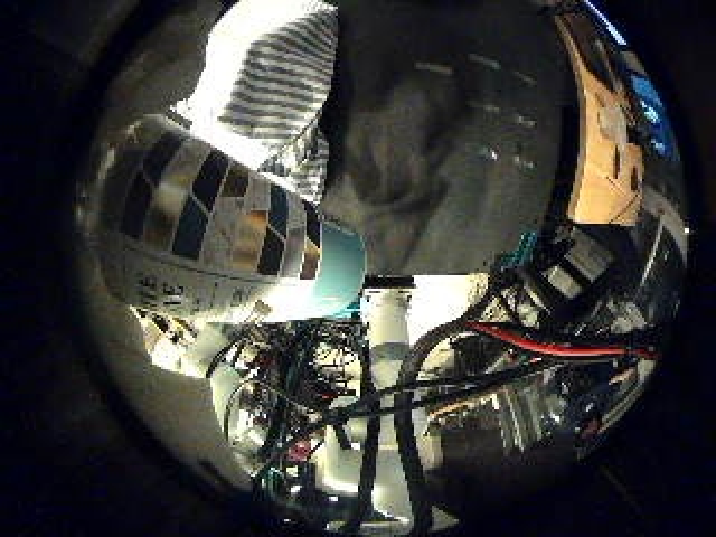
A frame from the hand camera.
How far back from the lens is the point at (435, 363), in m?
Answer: 1.876
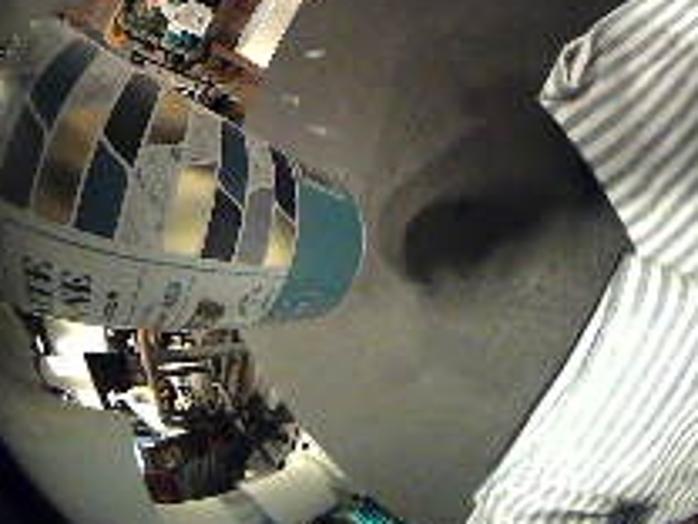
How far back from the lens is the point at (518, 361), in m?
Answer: 0.127
